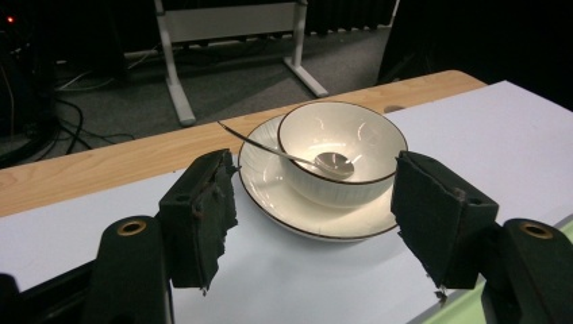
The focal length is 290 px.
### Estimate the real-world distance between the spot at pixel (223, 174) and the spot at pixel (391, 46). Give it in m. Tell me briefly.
Approximately 1.65m.

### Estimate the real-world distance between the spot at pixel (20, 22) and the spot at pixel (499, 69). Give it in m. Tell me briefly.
Approximately 2.08m.

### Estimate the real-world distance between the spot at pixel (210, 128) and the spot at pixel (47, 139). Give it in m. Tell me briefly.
Approximately 1.25m.

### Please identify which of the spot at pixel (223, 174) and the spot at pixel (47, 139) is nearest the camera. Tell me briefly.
That's the spot at pixel (223, 174).

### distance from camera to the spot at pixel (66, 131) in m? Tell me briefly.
I'd say 1.32m.

